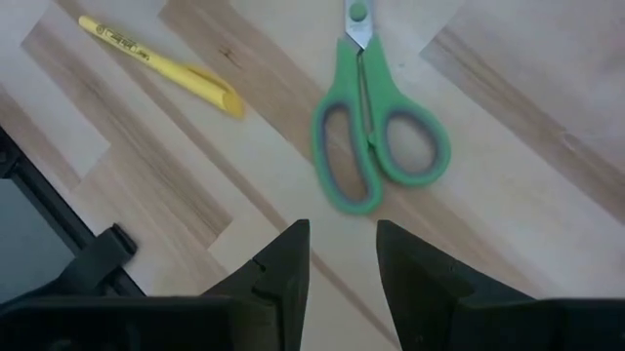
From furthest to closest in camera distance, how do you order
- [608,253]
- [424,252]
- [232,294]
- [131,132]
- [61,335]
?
[131,132] → [608,253] → [424,252] → [232,294] → [61,335]

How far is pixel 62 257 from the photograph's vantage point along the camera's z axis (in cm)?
22.7

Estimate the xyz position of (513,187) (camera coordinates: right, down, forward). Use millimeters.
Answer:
(113, 6, 178)

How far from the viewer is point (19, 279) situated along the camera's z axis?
232 mm

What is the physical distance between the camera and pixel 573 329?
36 mm

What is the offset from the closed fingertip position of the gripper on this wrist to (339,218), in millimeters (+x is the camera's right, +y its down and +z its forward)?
(6, 7, 85)

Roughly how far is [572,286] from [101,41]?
13.26 inches

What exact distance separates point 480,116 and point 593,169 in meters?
0.065

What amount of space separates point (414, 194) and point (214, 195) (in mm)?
126

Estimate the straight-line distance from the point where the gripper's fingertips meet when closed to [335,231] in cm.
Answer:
8.6

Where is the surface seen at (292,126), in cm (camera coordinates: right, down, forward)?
(-1.3, -3.2, 20.0)

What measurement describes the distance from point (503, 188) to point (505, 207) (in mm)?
11

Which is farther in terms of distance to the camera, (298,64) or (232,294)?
(298,64)

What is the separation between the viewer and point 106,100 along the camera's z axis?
22.3 cm

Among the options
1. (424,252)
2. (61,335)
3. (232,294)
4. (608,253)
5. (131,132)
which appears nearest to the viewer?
(61,335)

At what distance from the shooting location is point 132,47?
209mm

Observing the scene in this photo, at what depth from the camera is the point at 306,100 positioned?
0.199m

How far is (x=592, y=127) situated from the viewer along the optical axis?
172 millimetres

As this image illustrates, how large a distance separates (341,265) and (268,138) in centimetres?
9.1

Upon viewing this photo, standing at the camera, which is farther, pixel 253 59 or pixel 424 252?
pixel 253 59

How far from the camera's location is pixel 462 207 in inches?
7.18

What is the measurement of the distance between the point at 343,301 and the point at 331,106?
118 millimetres

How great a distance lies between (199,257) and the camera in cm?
20.8

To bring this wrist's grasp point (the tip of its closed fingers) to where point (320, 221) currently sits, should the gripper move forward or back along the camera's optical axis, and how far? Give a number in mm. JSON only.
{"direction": "forward", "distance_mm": 87}

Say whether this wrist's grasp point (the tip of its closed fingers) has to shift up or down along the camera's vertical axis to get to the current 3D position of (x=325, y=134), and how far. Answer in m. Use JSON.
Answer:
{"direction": "up", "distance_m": 0.045}

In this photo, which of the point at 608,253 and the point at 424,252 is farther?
the point at 608,253

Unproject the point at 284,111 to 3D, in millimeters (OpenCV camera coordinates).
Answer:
(-18, -41, 201)
